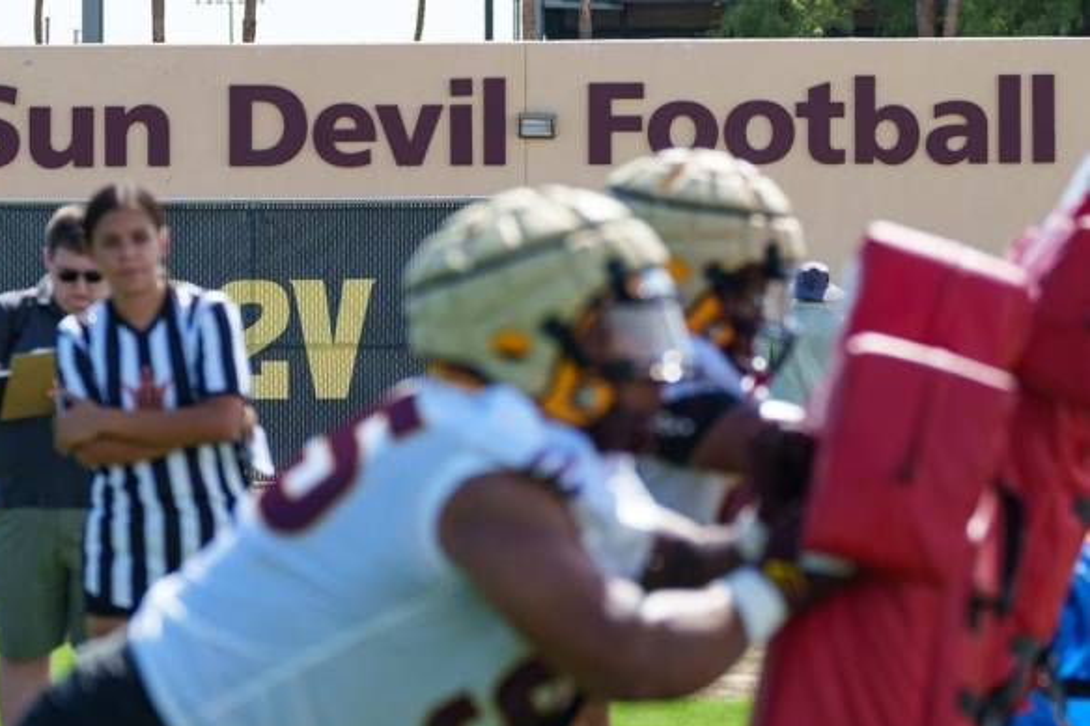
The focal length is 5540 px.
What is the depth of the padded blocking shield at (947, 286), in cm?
739.5
